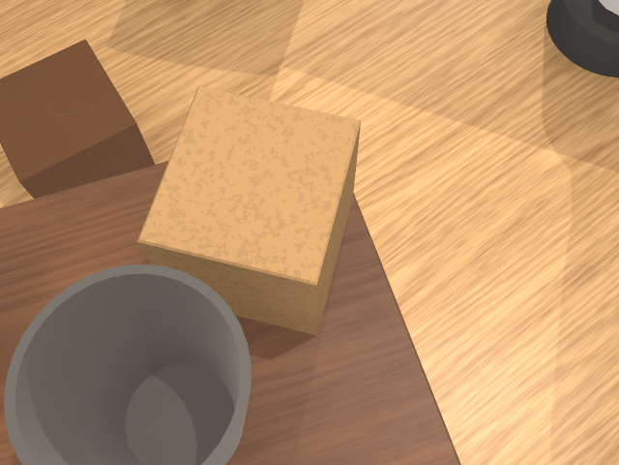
(1) what is distance of the cup at (130, 374) to the camera
Give it in m. Answer in JSON.
Solution: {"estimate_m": 0.247}
(2) Between the block at (67, 124) and the box at (256, 204), what's closest to the camera? Answer in JSON.
Solution: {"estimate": "box"}
(3) The cup at (130, 374) is how far from the box at (256, 204)? Give it in m. Answer in JSON.
Solution: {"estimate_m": 0.083}
(4) How far away does the surface at (22, 170) sit from the point where this was shot? Give it in m. Answer in JSON.
Solution: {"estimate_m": 0.310}
